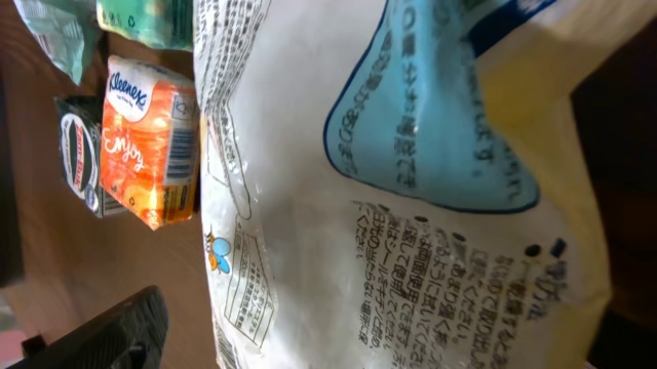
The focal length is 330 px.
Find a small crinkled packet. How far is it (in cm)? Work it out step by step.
Position in the image: (149, 153)
Endpoints: (146, 222), (153, 65)
Span in the image = √((153 − 146)² + (222 − 65)²) = 157 px
Physical span ≈ 7.6 cm
Distance = focal length × physical span ÷ span in the image = 330 × 7.6 ÷ 157 = 16.0 cm
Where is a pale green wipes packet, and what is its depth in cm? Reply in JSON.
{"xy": [60, 19], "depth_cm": 18.7}
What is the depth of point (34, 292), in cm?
45.9
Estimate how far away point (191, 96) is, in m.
0.149
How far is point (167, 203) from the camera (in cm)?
16.5
